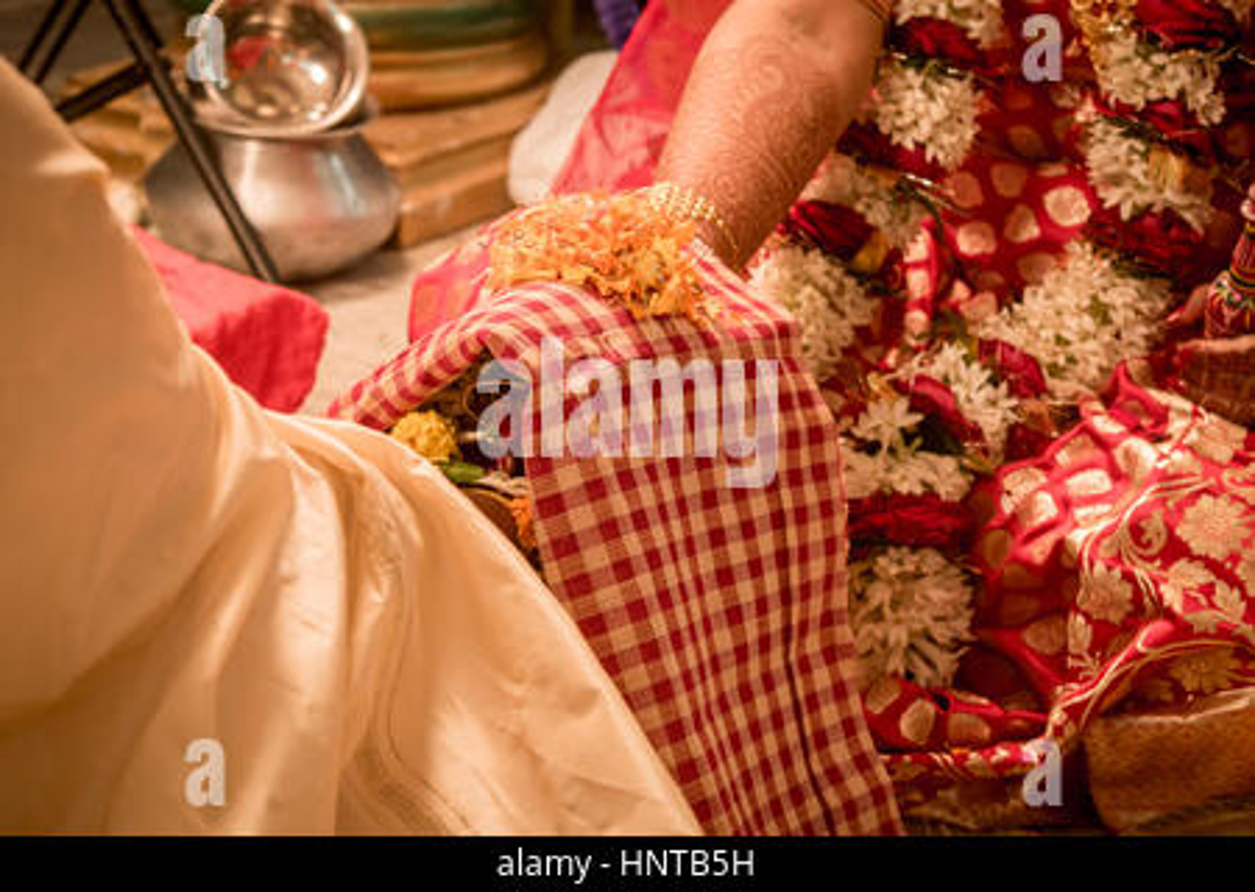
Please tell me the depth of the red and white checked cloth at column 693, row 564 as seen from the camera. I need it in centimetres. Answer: That's 92.3 cm.
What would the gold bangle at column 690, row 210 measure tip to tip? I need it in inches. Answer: Approximately 2.4 in.
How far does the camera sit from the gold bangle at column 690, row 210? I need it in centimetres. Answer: That's 101.6 cm.
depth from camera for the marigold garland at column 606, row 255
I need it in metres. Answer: About 0.936 m.
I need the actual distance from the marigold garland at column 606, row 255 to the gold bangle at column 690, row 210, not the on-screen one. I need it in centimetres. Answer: The distance is about 9.8 cm.
